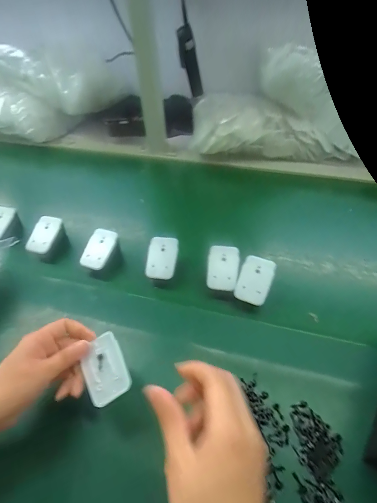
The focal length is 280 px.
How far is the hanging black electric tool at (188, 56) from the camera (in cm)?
70.5
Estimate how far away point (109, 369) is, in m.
0.295
